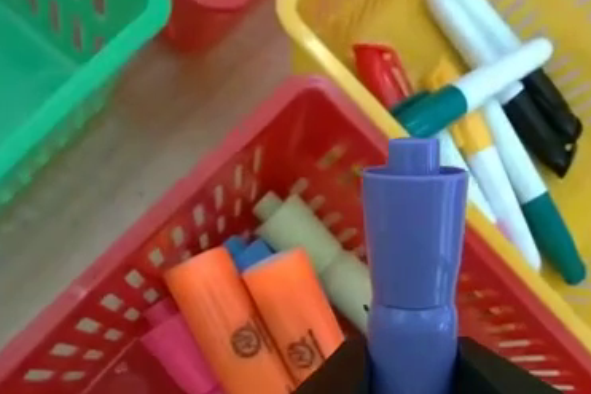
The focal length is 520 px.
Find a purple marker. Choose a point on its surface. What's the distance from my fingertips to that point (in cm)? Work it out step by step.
Where the fingertips would meet: at (402, 355), depth ~ 11.0 cm
Purple marker: at (416, 190), depth ~ 8.1 cm
Forward = object depth - fingertip depth = 8.1 - 11.0 = -2.9 cm
Right of the fingertips ~ 0.0 cm
Down from the fingertips ~ -3.1 cm
Total distance = sqrt(forward**2 + right**2 + down**2) = sqrt((-2.9)**2 + 0.0**2 + (-3.1)**2) = 4.2 cm
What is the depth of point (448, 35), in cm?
19.3
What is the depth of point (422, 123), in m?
0.167
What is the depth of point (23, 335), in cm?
9.5
